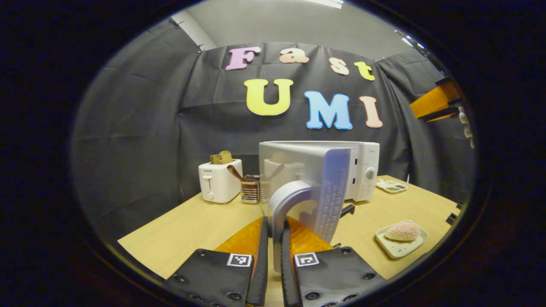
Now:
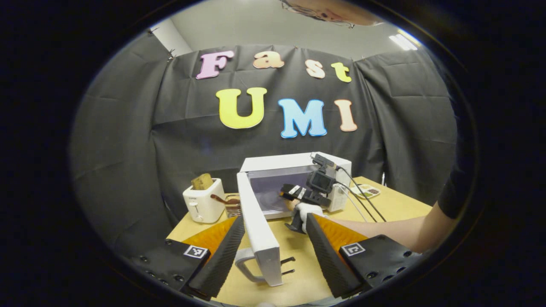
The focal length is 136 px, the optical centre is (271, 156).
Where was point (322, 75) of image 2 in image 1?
[346, 72]
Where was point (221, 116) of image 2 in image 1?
[248, 102]
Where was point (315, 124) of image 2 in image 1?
[341, 118]
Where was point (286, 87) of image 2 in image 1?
[312, 80]
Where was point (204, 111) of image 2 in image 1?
[232, 98]
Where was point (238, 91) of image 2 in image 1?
[265, 81]
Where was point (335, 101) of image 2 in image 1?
[360, 97]
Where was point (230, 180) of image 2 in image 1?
[251, 164]
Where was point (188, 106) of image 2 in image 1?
[217, 93]
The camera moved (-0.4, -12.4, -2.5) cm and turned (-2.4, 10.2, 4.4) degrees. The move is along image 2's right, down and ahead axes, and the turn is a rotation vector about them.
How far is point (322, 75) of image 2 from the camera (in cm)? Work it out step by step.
Match in image 1: (346, 72)
Lens distortion: too large to triangulate
Depth ~ 95.3 cm
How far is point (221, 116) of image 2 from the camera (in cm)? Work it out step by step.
Match in image 1: (248, 102)
Lens distortion: too large to triangulate
Depth ~ 81.1 cm
